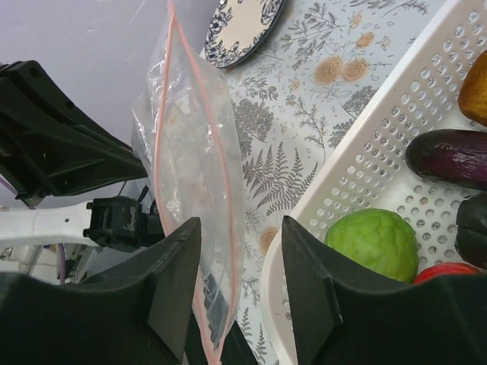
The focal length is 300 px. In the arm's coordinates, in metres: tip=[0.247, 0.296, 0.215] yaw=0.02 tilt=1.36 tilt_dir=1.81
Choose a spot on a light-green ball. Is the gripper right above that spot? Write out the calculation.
Light-green ball: at (378, 242)
Spot straight below the gripper: (355, 254)
Error right in the picture ~ 0.016 m
Error up in the picture ~ 0.008 m
Picture right, in the arm's axes = (cos(yaw), sin(yaw)) = (cos(0.02), sin(0.02)) = (1.000, 0.020)
Picture up, in the arm's axes = (-sin(yaw), cos(yaw)) = (-0.020, 1.000)
Move = error right * picture right + error up * picture up = 0.016 * (1.000, 0.020) + 0.008 * (-0.020, 1.000) = (0.016, 0.008) m
New position = tip + move = (0.247, 0.296) + (0.016, 0.008) = (0.263, 0.304) m
Distance to move = sqrt(0.016**2 + 0.008**2) = 0.018 m
Lined up (within 0.02 m)? 0.018 < 0.02, so yes
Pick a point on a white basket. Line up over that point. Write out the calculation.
White basket: at (380, 152)
Spot straight below the gripper: (355, 254)
Error right in the picture ~ 0.025 m
Error up in the picture ~ 0.089 m
Picture right, in the arm's axes = (cos(yaw), sin(yaw)) = (cos(0.02), sin(0.02)) = (1.000, 0.020)
Picture up, in the arm's axes = (-sin(yaw), cos(yaw)) = (-0.020, 1.000)
Move = error right * picture right + error up * picture up = 0.025 * (1.000, 0.020) + 0.089 * (-0.020, 1.000) = (0.023, 0.089) m
New position = tip + move = (0.247, 0.296) + (0.023, 0.089) = (0.270, 0.385) m
Distance to move = sqrt(0.023**2 + 0.089**2) = 0.092 m
Lined up to begin with (within 0.02 m)? 0.092 >= 0.02, so no
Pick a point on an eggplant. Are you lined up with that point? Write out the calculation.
Eggplant: at (449, 158)
Spot straight below the gripper: (355, 254)
Error right in the picture ~ 0.071 m
Error up in the picture ~ 0.066 m
Picture right, in the arm's axes = (cos(yaw), sin(yaw)) = (cos(0.02), sin(0.02)) = (1.000, 0.020)
Picture up, in the arm's axes = (-sin(yaw), cos(yaw)) = (-0.020, 1.000)
Move = error right * picture right + error up * picture up = 0.071 * (1.000, 0.020) + 0.066 * (-0.020, 1.000) = (0.070, 0.067) m
New position = tip + move = (0.247, 0.296) + (0.070, 0.067) = (0.317, 0.363) m
Distance to move = sqrt(0.070**2 + 0.067**2) = 0.097 m
Lined up (within 0.02 m)? 0.097 >= 0.02, so no
